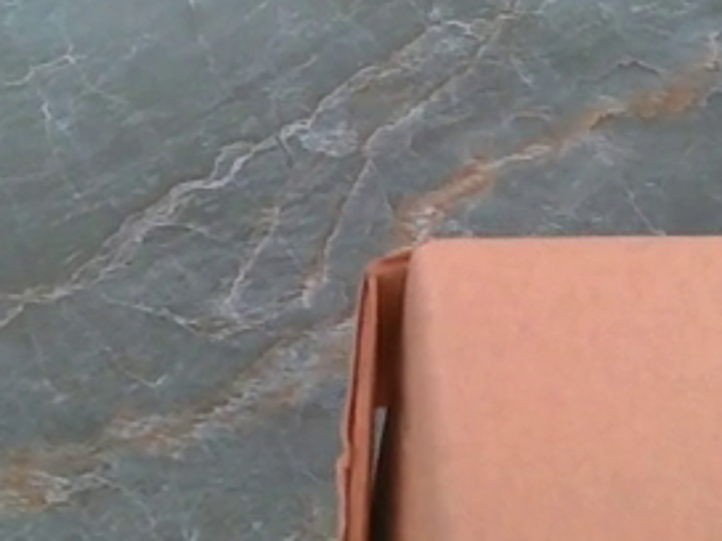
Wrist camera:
Operator: Need depth of the spot at <651, 279> from the camera. In cm, please.
Robot: 6.0
Operator: Need depth of the spot at <317, 9> from the camera. In cm, please.
Robot: 20.5
Operator: Need depth of the spot at <503, 157> from the camera. In cm, please.
Robot: 19.3
Operator: Need depth of the spot at <155, 526> from the camera. In cm, please.
Robot: 16.1
